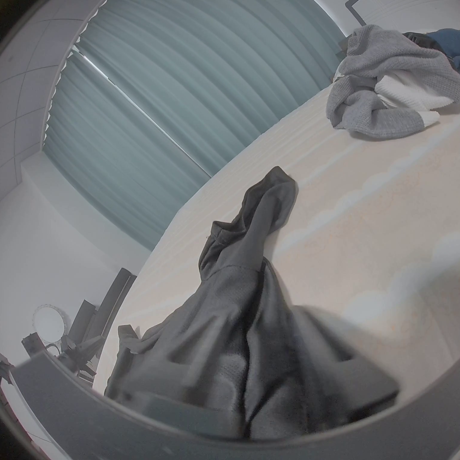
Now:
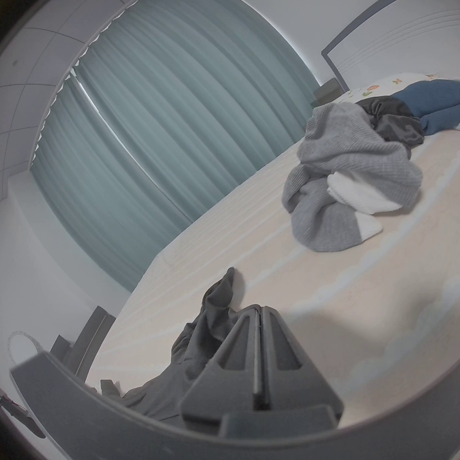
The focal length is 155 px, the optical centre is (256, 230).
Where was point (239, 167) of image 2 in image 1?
[262, 119]
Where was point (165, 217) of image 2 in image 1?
[185, 174]
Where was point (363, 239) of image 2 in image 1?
[424, 124]
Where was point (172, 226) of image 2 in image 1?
[192, 182]
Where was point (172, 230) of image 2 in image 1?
[192, 186]
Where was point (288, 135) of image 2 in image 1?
[314, 84]
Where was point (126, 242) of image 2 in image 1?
[147, 203]
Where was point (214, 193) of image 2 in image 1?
[235, 146]
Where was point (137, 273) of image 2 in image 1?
[159, 233]
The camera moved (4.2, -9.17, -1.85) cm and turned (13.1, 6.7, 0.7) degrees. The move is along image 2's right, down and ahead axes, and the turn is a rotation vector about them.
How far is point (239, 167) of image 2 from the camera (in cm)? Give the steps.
In image 1: (262, 119)
Lens distortion: too large to triangulate
Depth ≈ 126.6 cm
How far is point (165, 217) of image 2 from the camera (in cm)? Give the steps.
In image 1: (185, 174)
Lens distortion: too large to triangulate
Depth ≈ 139.9 cm
